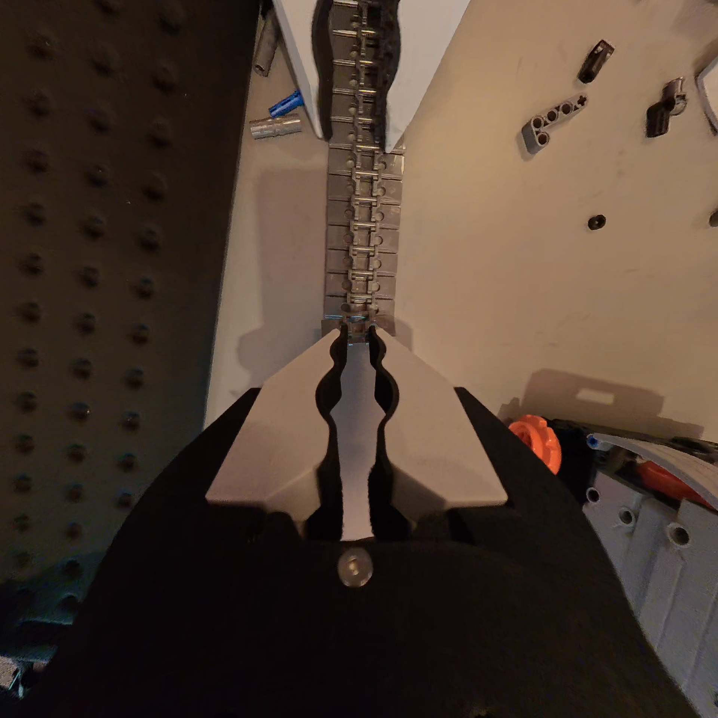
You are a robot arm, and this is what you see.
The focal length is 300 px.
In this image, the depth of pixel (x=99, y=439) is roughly 15 centimetres.
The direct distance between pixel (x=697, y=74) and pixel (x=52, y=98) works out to 31 centimetres.
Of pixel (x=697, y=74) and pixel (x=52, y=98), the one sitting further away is pixel (x=697, y=74).
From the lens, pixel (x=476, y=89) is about 15 centimetres away.
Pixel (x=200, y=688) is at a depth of 4 centimetres.
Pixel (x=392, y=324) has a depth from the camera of 17 centimetres.
